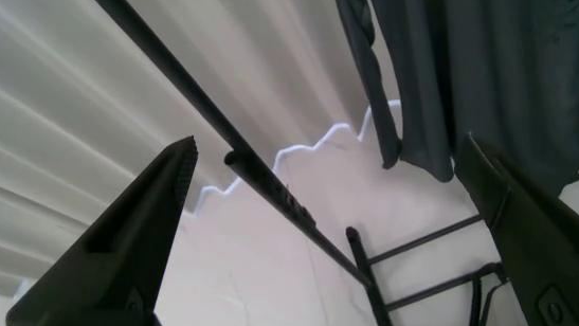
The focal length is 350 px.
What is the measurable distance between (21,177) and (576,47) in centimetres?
145.4

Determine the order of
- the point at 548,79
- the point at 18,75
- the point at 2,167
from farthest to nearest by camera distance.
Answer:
1. the point at 2,167
2. the point at 18,75
3. the point at 548,79

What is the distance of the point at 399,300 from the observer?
0.97 metres

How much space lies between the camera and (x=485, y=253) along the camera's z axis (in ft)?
3.06

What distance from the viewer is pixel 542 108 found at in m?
0.44

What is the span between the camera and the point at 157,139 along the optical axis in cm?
123.7

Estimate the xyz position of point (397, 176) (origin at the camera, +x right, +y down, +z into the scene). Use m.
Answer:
(0.375, 0.046, 1.180)

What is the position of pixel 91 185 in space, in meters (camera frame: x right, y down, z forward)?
(-0.716, 0.082, 1.254)

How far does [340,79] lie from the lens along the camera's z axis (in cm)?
116.7

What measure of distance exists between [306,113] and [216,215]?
56.2 cm

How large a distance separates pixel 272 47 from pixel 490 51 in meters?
0.76

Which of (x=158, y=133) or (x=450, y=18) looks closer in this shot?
(x=450, y=18)

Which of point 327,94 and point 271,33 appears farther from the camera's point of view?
point 327,94

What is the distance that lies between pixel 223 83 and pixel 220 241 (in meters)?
0.61

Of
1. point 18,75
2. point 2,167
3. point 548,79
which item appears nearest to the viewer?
point 548,79

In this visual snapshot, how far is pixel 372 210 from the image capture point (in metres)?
1.15

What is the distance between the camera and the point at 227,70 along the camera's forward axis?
3.680 ft

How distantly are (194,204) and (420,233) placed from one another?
0.93 m

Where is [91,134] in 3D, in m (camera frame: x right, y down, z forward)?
(-0.644, -0.092, 1.124)

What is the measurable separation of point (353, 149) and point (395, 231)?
373 mm

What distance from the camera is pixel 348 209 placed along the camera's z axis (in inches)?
47.06

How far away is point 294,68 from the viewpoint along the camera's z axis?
1.17 metres

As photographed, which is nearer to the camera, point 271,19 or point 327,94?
point 271,19
